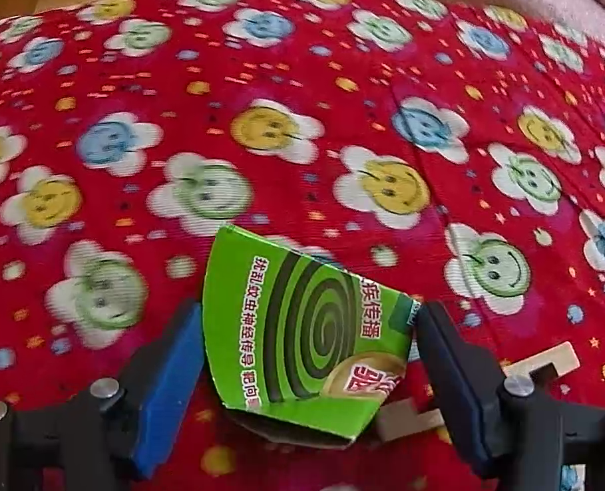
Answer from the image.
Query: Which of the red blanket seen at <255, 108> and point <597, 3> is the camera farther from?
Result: Point <597, 3>
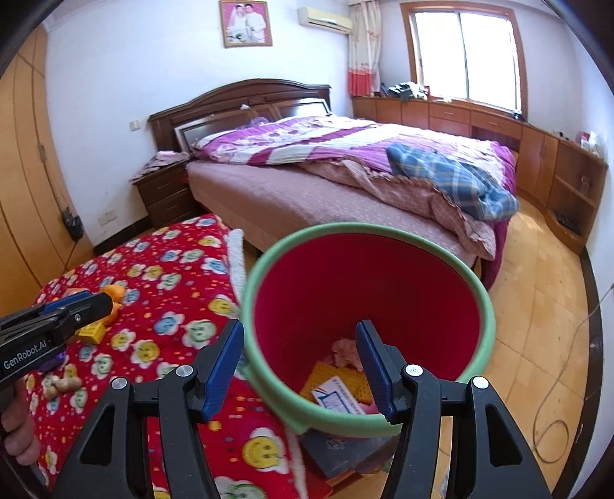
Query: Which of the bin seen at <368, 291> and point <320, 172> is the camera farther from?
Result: Point <320, 172>
